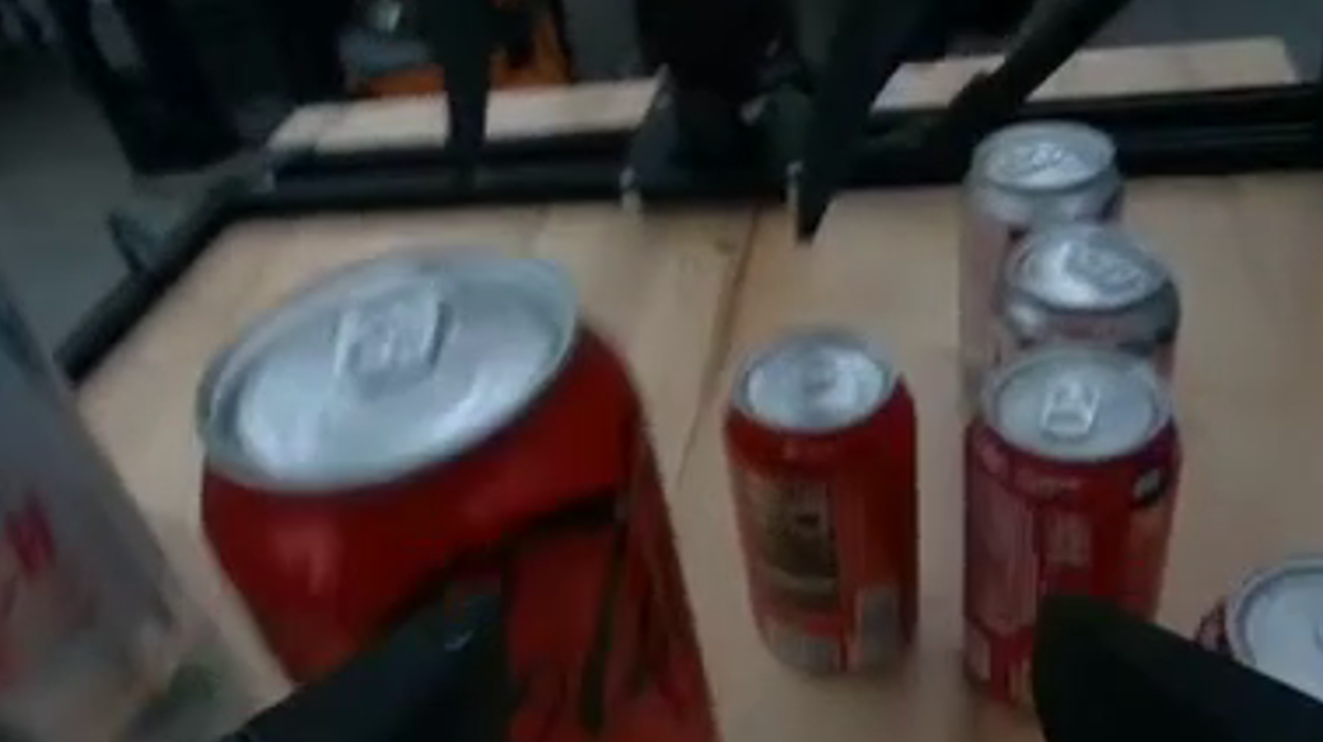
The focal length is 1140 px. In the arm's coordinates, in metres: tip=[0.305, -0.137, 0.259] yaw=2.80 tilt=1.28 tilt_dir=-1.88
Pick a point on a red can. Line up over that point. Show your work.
Red can: pixel (425, 418)
Going straight down, the gripper lands: below the picture
Error right in the picture ≈ -0.043 m
Error up in the picture ≈ 0.042 m
Picture right, in the arm's axes = (cos(yaw), sin(yaw)) = (cos(2.80), sin(2.80)) = (-0.942, 0.335)
Picture up, in the arm's axes = (-sin(yaw), cos(yaw)) = (-0.335, -0.942)
Move = error right × picture right + error up × picture up = -0.043 × (-0.942, 0.335) + 0.042 × (-0.335, -0.942) = (0.026, -0.054) m
New position = tip + move = (0.305, -0.137) + (0.026, -0.054) = (0.331, -0.191) m
Distance to move = √(0.026² + (-0.054)²) = 0.060 m
Lined up before the move (within 0.02 m)? 0.060 ≥ 0.02, so no
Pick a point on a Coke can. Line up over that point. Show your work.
Coke can: pixel (820, 421)
Going straight down, the gripper lands: below the picture
Error right in the picture ≈ 0.020 m
Error up in the picture ≈ 0.217 m
Picture right, in the arm's axes = (cos(yaw), sin(yaw)) = (cos(2.80), sin(2.80)) = (-0.942, 0.335)
Picture up, in the arm's axes = (-sin(yaw), cos(yaw)) = (-0.335, -0.942)
Move = error right × picture right + error up × picture up = 0.020 × (-0.942, 0.335) + 0.217 × (-0.335, -0.942) = (-0.092, -0.198) m
New position = tip + move = (0.305, -0.137) + (-0.092, -0.198) = (0.213, -0.335) m
Distance to move = √((-0.092)² + (-0.198)²) = 0.218 m
Lined up before the move (within 0.02 m)? 0.218 ≥ 0.02, so no
